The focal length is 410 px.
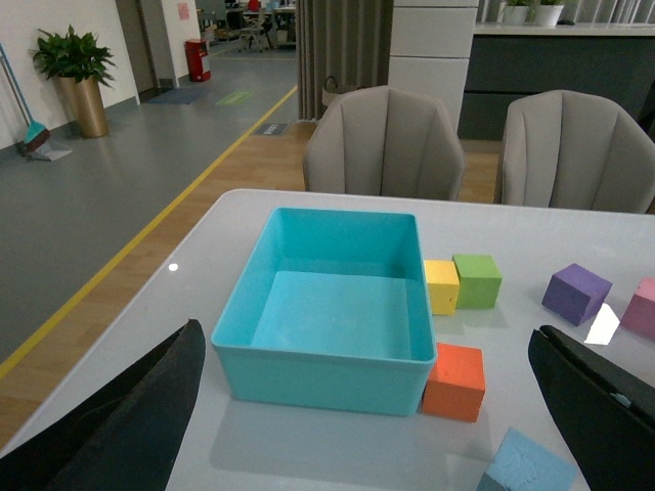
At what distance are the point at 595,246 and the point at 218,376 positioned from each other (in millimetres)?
736

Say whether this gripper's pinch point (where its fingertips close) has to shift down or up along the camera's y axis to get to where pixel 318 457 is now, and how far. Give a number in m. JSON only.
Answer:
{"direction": "down", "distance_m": 0.199}

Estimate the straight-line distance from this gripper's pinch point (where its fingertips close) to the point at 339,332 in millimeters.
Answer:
493

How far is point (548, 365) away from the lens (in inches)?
3.69

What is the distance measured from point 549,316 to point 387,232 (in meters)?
0.278

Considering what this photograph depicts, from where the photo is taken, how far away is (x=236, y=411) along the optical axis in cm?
48.1

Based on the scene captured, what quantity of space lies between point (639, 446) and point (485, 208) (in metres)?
0.942

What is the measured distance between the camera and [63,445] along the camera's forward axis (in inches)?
2.41

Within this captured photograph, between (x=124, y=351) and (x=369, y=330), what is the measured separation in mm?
344

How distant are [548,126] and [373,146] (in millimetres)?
438

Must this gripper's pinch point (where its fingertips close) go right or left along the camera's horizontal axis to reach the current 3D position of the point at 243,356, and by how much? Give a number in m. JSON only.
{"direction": "left", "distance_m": 0.098}

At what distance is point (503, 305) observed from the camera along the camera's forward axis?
0.636 metres

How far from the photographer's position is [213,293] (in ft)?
2.201

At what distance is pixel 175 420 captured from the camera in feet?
0.281

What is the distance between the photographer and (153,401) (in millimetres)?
76

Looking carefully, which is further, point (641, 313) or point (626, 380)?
point (641, 313)

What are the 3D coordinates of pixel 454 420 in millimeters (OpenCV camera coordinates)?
(147, 195, 467)

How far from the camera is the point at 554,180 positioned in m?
1.042

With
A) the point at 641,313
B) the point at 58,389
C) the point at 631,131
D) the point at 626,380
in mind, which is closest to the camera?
the point at 626,380

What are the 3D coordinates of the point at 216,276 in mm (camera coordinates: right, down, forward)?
(-192, 44, 710)

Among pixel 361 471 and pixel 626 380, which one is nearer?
pixel 626 380

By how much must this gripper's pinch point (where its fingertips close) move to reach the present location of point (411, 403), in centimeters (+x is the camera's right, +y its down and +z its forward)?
(8.5, 14.7, 34.9)

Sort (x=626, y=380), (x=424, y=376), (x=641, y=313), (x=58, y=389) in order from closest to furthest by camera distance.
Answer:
(x=626, y=380), (x=424, y=376), (x=58, y=389), (x=641, y=313)

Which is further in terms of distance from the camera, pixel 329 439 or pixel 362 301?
pixel 362 301

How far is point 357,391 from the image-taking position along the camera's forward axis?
44.7 cm

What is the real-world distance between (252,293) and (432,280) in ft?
0.841

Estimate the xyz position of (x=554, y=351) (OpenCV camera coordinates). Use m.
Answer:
(0.051, 0.022, 0.091)
